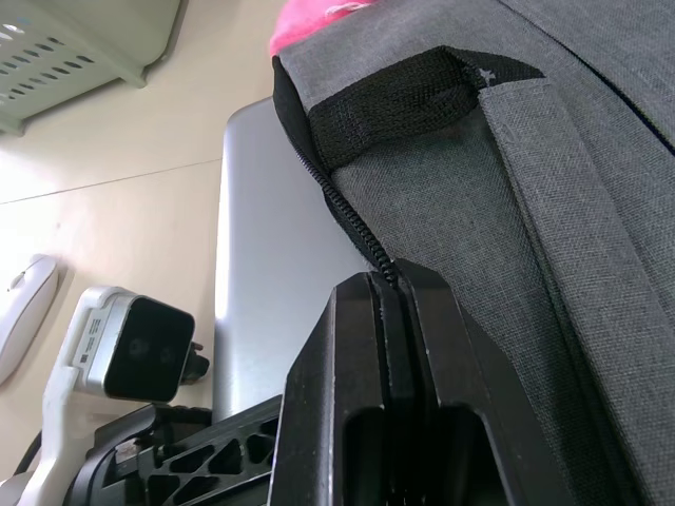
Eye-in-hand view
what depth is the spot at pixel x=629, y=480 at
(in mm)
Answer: 71 mm
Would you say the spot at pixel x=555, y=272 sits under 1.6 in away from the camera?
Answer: no
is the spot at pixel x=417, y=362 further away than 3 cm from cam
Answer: yes
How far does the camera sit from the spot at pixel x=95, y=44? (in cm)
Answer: 36.3 cm
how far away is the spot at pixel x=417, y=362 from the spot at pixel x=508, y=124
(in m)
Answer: 0.069 m
